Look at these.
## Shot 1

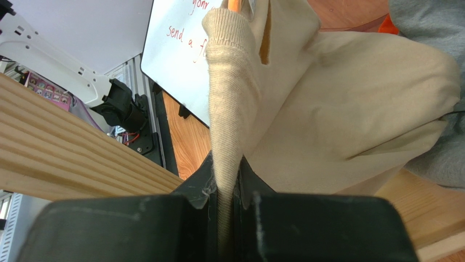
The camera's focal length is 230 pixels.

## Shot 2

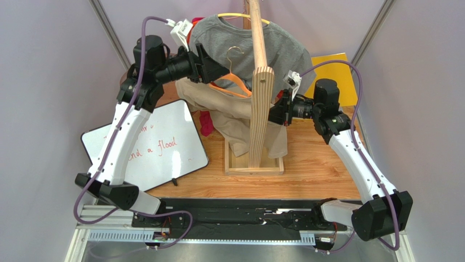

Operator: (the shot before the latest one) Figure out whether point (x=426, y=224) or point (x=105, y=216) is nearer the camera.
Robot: Point (x=105, y=216)
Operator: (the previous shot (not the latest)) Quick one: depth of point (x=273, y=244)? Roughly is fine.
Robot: 3cm
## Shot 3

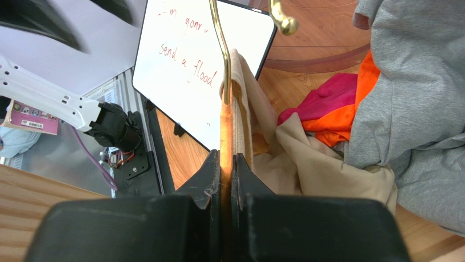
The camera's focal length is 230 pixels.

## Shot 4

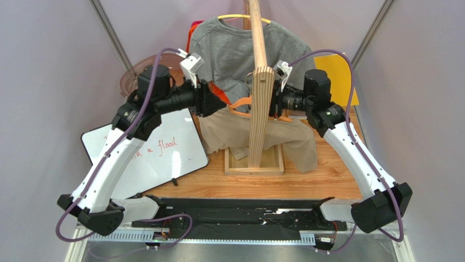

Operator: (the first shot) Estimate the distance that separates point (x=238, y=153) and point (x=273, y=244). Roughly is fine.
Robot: 7cm
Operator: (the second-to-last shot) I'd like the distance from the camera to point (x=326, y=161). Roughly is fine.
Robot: 33cm
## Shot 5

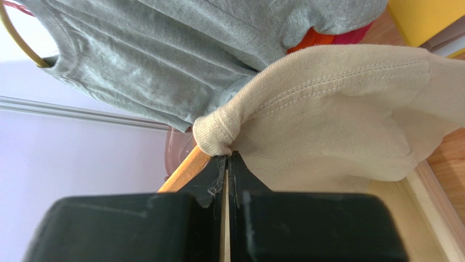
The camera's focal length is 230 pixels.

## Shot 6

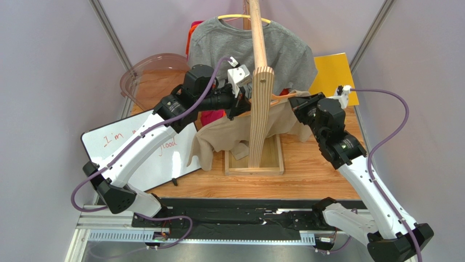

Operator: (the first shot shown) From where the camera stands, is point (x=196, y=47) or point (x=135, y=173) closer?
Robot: Point (x=135, y=173)
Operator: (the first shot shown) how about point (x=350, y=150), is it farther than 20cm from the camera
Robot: Yes
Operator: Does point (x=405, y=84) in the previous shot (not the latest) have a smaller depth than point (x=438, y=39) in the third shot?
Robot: Yes
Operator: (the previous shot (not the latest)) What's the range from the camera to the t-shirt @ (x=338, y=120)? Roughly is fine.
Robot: 15cm
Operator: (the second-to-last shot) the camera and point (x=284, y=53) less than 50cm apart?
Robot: Yes
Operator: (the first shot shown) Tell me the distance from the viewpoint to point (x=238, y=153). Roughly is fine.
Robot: 10cm
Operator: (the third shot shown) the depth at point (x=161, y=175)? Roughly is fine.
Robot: 57cm
